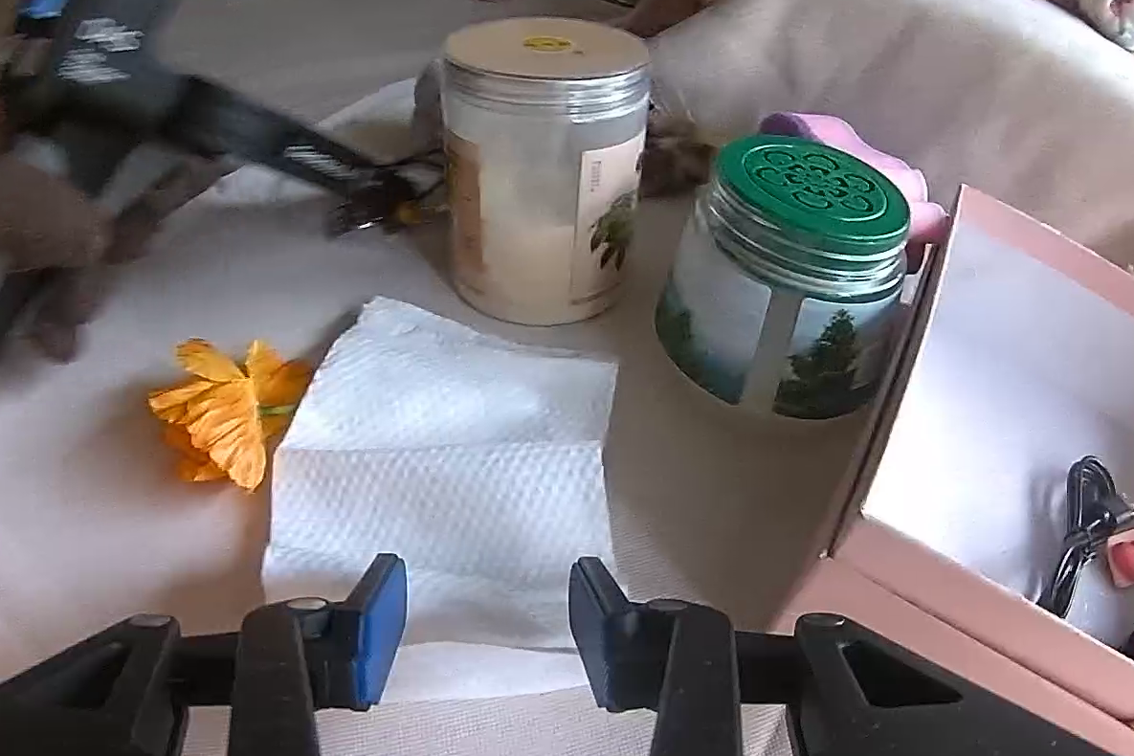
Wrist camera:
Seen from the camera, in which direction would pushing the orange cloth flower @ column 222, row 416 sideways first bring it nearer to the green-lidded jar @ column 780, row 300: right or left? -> Right.
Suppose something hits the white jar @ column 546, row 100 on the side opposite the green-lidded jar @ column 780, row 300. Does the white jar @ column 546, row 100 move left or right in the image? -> Right.
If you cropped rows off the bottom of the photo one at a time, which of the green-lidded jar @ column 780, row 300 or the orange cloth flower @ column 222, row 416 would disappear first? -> The orange cloth flower.
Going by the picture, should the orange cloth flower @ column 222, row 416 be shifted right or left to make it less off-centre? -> Right.
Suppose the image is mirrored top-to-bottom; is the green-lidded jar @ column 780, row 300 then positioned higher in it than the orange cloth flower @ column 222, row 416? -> No.
